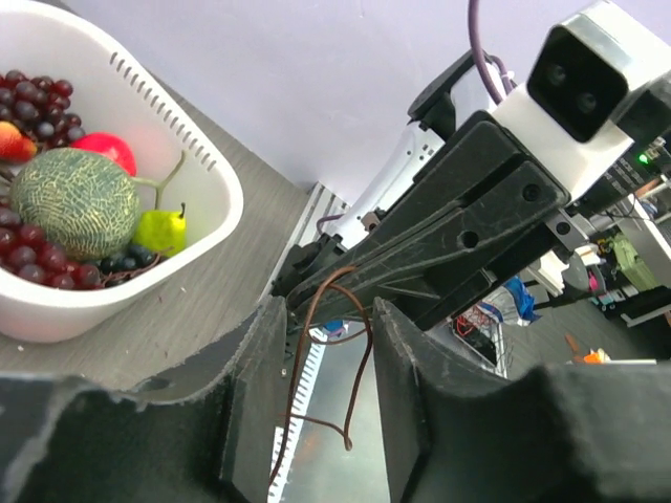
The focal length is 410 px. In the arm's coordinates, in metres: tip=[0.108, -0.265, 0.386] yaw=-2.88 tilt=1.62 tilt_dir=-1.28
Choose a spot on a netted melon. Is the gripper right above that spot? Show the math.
Netted melon: at (73, 193)
Where the gripper would land: (90, 502)
Error right in the picture ≈ -0.124 m
Error up in the picture ≈ 0.221 m
Picture right, in the arm's axes = (cos(yaw), sin(yaw)) = (cos(-2.88), sin(-2.88)) = (-0.966, -0.259)
Picture up, in the arm's axes = (-sin(yaw), cos(yaw)) = (0.259, -0.966)
Move = error right · picture right + error up · picture up = -0.124 · (-0.966, -0.259) + 0.221 · (0.259, -0.966) = (0.177, -0.181) m
Target = tip + move = (0.108, -0.265) + (0.177, -0.181) = (0.285, -0.446) m
Length of the move = √(0.177² + (-0.181)²) = 0.253 m
Lined up (within 0.02 m)? 0.253 ≥ 0.02, so no
